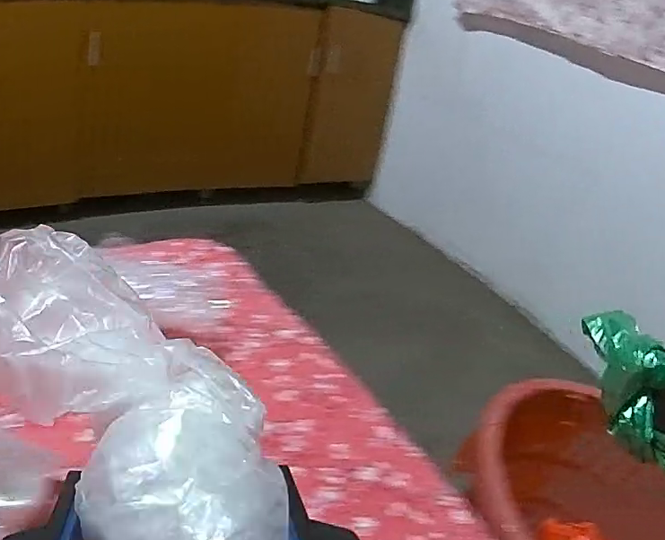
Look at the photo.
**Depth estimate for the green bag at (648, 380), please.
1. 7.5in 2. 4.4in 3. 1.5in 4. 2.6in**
1. 7.5in

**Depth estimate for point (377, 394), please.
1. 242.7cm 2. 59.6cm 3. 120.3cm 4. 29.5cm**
3. 120.3cm

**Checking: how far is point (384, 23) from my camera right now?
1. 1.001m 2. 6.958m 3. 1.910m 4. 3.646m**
3. 1.910m

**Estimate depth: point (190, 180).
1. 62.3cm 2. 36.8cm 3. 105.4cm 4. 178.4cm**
4. 178.4cm

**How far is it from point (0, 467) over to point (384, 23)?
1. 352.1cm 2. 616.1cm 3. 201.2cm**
3. 201.2cm

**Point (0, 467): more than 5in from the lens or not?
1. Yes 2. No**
1. Yes

